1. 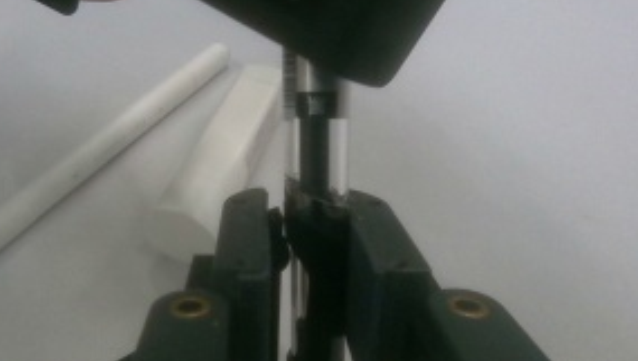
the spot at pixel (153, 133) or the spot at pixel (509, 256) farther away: spot at pixel (153, 133)
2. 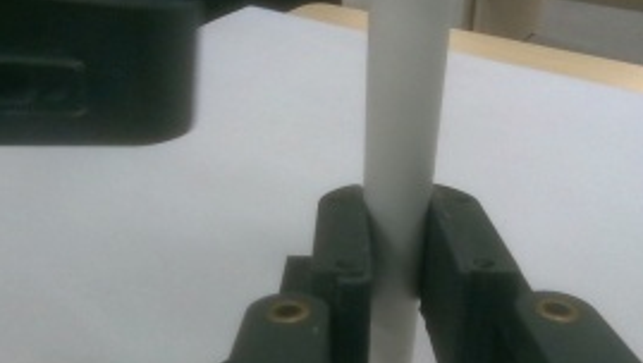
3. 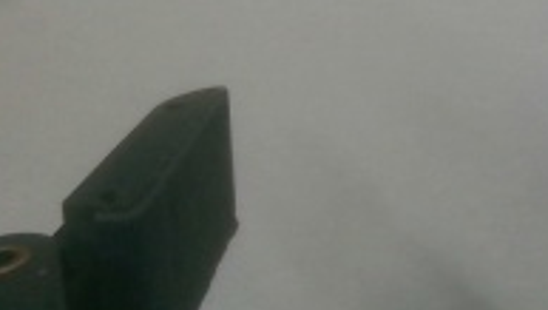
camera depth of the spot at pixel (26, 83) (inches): 7.7
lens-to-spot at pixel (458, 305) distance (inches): 5.4
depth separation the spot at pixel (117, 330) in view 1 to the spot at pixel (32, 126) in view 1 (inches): 2.5
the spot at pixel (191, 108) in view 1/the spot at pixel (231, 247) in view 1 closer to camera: spot at pixel (231, 247) in view 1
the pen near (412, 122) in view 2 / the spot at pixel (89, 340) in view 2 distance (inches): 7.5
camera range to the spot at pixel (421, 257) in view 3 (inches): 5.7
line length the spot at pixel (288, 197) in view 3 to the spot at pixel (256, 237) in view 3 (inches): 0.5
